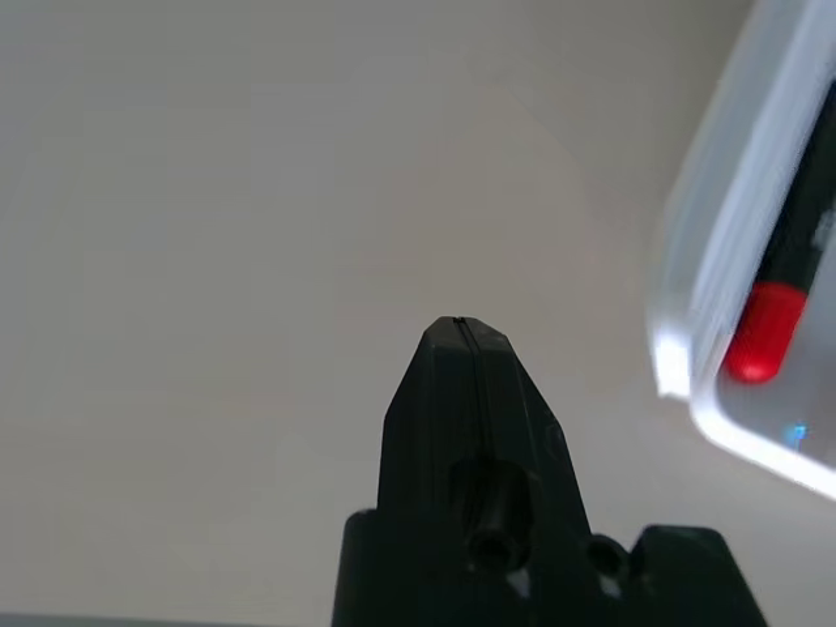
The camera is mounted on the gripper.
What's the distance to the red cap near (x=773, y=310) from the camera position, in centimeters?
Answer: 16.4 cm
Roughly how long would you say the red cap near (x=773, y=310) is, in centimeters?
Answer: 3.4 cm
